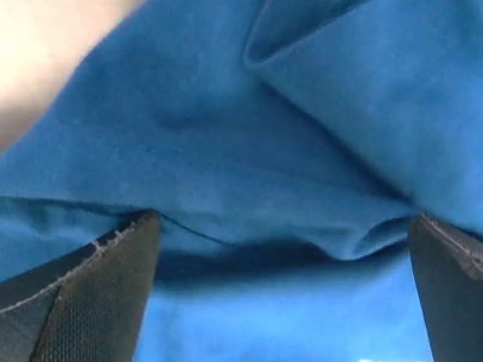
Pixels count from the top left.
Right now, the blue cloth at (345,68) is 5.1 cm from the gripper tips.
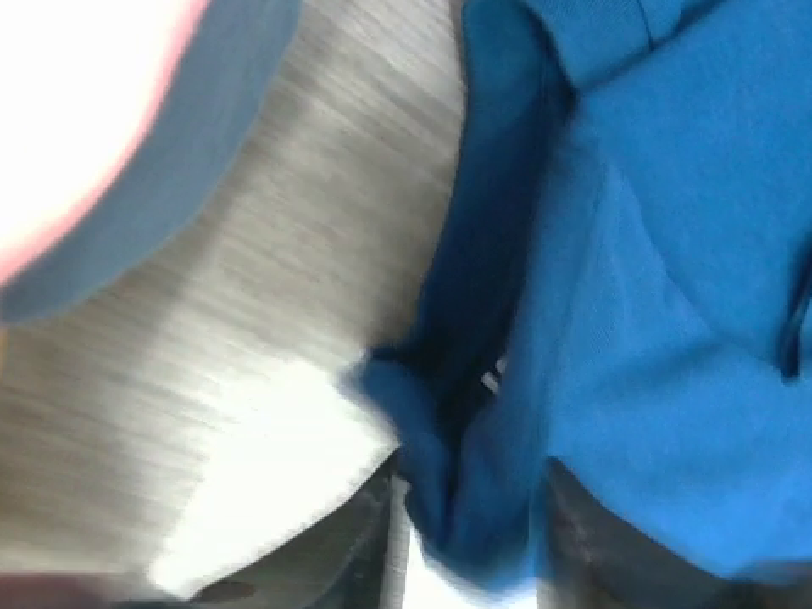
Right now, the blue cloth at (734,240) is 9.4 cm from the gripper tips.
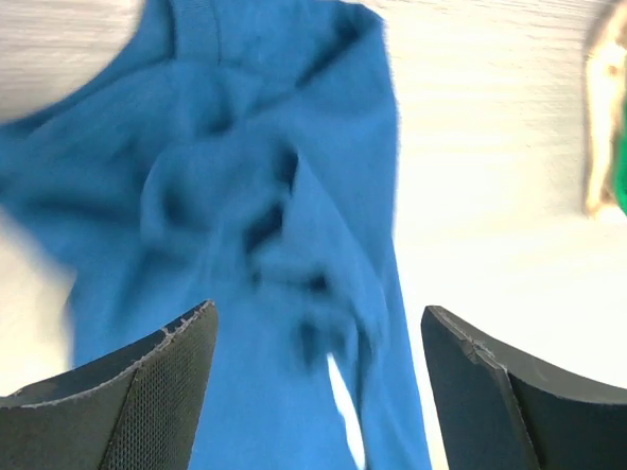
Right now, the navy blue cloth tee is 13.1 cm from the gripper tips.
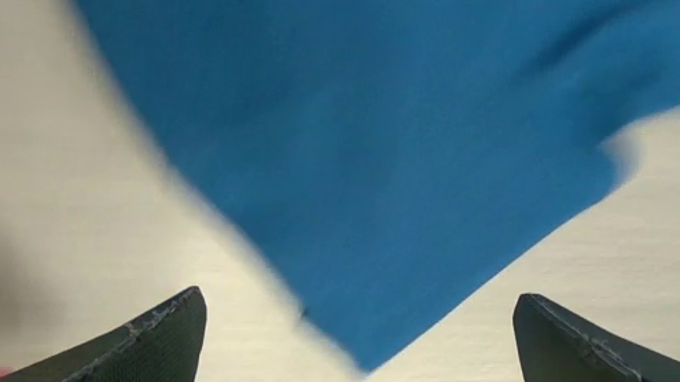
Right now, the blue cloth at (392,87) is 11.6 cm from the gripper tips.
